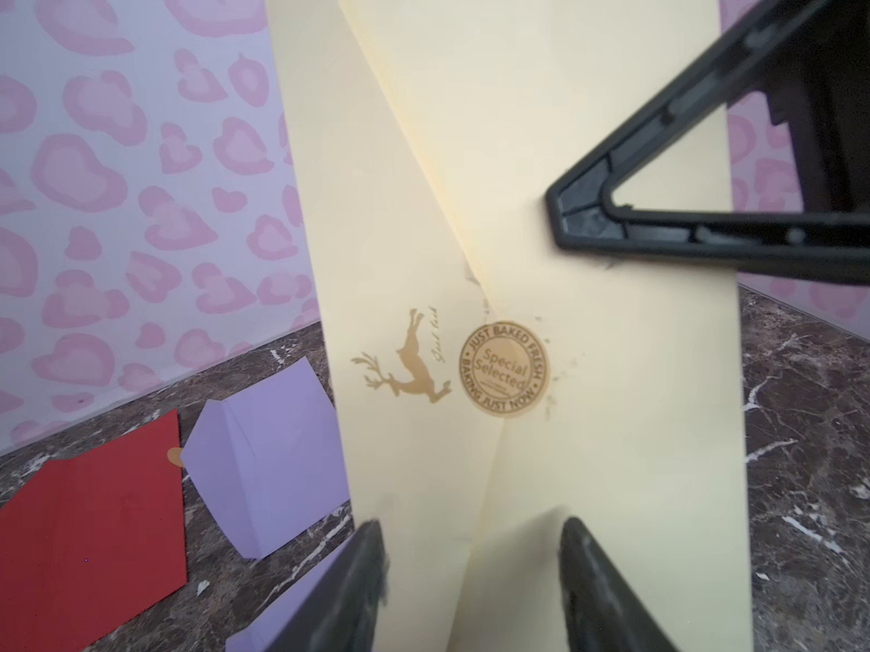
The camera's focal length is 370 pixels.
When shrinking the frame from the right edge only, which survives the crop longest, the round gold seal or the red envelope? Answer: The red envelope
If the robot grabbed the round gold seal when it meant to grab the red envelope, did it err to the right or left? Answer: Right
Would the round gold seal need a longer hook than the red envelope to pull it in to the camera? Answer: No
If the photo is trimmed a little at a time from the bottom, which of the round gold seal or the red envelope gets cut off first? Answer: The red envelope
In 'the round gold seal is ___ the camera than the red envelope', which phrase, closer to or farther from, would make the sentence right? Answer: Closer to
